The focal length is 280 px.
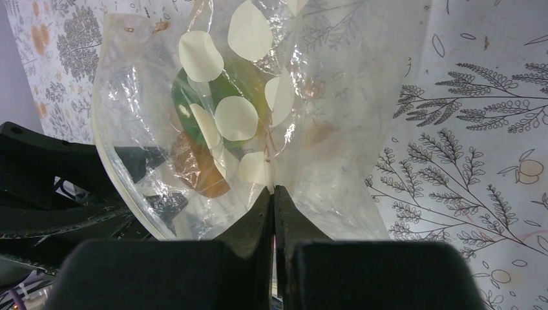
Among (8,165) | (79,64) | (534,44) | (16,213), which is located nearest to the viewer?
(534,44)

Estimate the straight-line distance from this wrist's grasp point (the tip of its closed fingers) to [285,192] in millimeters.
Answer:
17

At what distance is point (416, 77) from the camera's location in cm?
16.3

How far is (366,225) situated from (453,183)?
0.067 metres

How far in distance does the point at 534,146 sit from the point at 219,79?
177mm

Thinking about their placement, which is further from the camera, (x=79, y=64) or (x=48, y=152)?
(x=79, y=64)

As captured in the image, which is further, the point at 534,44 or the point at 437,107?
the point at 437,107

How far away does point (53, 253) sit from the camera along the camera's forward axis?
177 mm

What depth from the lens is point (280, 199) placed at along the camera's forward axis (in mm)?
120

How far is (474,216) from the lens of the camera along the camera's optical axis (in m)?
0.166

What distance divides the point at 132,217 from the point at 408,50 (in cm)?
21.2

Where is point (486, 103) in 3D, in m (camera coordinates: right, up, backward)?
(0.112, 0.029, -0.148)

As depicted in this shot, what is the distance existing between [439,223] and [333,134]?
0.089 m

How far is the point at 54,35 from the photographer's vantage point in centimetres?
42.9

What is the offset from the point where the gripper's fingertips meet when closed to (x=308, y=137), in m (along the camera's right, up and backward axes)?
(0.024, 0.034, -0.055)

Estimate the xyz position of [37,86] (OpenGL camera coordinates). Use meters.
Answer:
(-0.464, 0.139, -0.536)

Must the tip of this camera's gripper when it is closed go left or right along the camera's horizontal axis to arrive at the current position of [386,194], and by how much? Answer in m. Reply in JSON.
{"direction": "right", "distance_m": 0.077}

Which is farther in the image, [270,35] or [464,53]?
[270,35]

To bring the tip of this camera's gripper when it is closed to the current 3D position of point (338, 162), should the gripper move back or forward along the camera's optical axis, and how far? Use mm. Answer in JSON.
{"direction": "forward", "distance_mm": 54}

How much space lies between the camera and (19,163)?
0.691 ft

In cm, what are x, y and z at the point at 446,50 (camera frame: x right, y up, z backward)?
(9.3, 5.9, -15.1)

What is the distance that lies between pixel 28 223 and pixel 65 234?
27 millimetres

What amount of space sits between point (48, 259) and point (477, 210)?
0.264m

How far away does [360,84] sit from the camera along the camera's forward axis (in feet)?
0.599

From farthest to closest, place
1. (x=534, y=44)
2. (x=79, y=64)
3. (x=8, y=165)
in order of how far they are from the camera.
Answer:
(x=79, y=64) > (x=8, y=165) > (x=534, y=44)

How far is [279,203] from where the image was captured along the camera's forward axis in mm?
114

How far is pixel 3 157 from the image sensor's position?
0.666 feet
